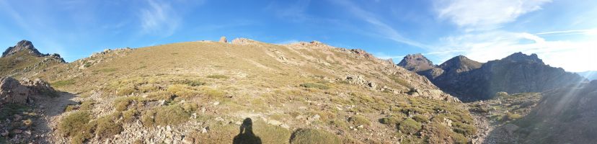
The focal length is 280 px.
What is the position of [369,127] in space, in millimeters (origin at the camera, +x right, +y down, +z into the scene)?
(6338, 4987, 24828)

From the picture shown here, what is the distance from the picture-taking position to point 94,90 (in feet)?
106

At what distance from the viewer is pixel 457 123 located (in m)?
29.8

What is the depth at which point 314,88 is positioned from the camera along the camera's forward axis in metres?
47.7

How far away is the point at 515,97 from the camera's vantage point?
182 feet

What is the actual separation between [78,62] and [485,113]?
8064cm

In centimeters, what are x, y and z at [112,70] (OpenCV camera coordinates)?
(-3470, -34, 5200)

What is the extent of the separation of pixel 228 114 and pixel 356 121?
1162 cm

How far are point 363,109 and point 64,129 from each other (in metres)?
28.3

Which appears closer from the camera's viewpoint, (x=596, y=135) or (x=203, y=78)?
(x=596, y=135)

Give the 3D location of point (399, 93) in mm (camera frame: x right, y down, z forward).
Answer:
(21851, 4621, 60438)

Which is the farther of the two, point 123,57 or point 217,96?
point 123,57

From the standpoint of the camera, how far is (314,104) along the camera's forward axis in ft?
112

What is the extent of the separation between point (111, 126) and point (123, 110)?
4.04 metres

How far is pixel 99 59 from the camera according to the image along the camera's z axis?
6544 centimetres

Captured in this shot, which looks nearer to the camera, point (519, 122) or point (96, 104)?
point (96, 104)

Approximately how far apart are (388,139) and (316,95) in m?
19.8

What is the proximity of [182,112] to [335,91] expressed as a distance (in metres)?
31.1

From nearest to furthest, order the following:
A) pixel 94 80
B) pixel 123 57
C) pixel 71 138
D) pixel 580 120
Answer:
pixel 71 138 < pixel 580 120 < pixel 94 80 < pixel 123 57

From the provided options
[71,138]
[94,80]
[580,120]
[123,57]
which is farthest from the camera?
[123,57]

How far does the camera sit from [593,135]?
19.8 meters

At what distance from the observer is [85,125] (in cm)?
1817

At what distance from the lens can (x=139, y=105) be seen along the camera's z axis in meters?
23.4
